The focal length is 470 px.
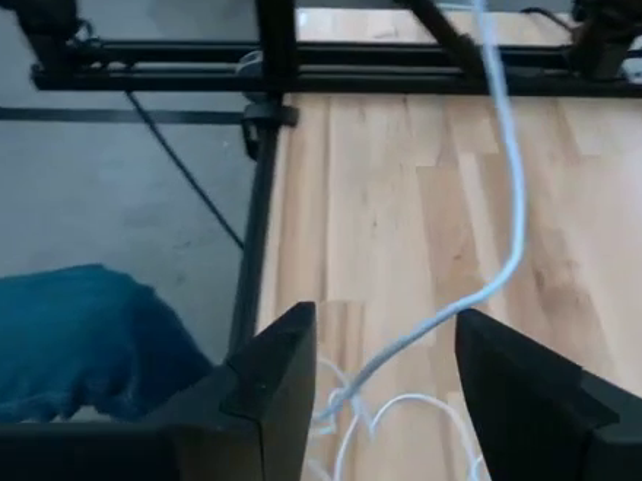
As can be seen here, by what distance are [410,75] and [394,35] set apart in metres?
0.098

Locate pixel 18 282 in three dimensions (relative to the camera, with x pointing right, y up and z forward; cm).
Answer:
(-30.2, -4.2, 48.5)

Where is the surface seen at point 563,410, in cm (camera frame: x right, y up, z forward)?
(3.3, -2.3, 6.2)

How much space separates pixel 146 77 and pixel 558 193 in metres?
0.454

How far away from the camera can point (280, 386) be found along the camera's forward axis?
0.221 ft

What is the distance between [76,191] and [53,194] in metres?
0.067

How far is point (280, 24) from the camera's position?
1.545ft

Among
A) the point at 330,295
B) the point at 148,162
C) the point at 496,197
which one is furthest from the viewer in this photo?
the point at 148,162

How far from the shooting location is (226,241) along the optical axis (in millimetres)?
1333

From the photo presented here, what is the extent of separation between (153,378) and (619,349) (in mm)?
458

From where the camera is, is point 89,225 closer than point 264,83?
No

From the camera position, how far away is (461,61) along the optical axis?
19.88 inches

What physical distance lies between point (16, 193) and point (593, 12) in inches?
61.17

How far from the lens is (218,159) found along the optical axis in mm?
1524

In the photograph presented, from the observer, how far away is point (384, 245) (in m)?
0.411

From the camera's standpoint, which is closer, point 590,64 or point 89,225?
point 590,64

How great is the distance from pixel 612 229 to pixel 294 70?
1.176 feet

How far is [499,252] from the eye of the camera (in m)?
0.403

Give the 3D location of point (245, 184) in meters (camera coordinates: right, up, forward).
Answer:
(-0.227, 0.171, 1.457)

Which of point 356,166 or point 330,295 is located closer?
point 330,295

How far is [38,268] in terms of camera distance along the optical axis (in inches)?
51.22

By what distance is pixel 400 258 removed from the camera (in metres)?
0.402

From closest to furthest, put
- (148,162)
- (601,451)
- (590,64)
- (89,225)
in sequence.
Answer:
(601,451), (590,64), (89,225), (148,162)
